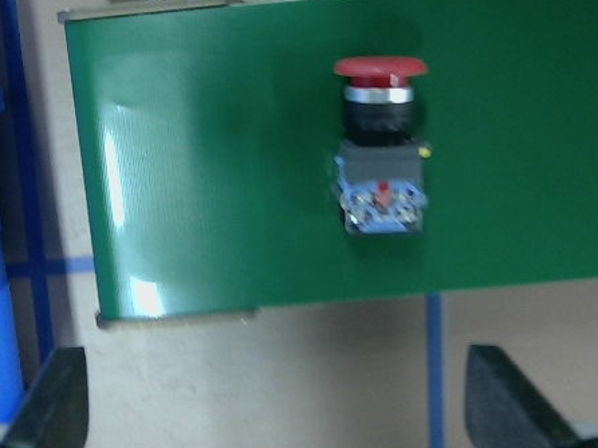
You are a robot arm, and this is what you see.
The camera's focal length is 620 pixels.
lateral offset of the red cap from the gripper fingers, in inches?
Right by 1.9in.

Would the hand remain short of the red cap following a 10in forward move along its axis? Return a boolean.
False

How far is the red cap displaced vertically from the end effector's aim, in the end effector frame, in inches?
Up by 2.8in.

